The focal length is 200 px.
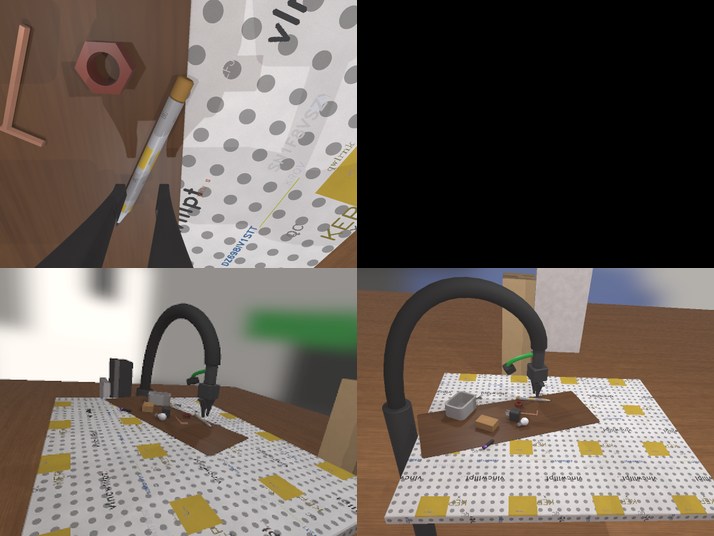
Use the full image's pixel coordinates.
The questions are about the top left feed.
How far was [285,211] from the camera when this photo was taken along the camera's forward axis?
171mm

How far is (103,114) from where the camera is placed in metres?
0.131

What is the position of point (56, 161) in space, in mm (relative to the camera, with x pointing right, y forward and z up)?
(-88, 148, -20)

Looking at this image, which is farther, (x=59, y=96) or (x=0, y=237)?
(x=0, y=237)

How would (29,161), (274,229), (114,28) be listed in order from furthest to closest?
(274,229) → (29,161) → (114,28)

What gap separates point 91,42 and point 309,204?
19.3 cm

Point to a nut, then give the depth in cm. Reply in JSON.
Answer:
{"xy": [93, 72], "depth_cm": 11.2}

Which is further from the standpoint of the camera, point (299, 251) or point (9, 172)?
point (299, 251)

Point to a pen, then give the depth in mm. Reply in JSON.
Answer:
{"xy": [156, 141], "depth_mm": 129}

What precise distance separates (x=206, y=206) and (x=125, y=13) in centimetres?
14.7

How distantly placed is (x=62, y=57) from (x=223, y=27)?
91 millimetres

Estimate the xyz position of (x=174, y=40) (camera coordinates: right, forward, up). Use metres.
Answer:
(-0.002, 0.112, 0.051)

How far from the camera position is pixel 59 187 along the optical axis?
0.159 metres

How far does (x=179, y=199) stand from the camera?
0.537 ft

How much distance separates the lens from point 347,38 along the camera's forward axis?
0.368ft

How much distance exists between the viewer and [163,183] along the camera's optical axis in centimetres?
15.7

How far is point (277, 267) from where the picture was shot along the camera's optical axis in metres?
0.206

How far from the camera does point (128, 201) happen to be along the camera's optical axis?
0.152 metres

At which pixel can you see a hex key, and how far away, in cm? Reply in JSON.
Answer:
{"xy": [15, 89], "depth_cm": 12.0}

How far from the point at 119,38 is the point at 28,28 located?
1.83 inches
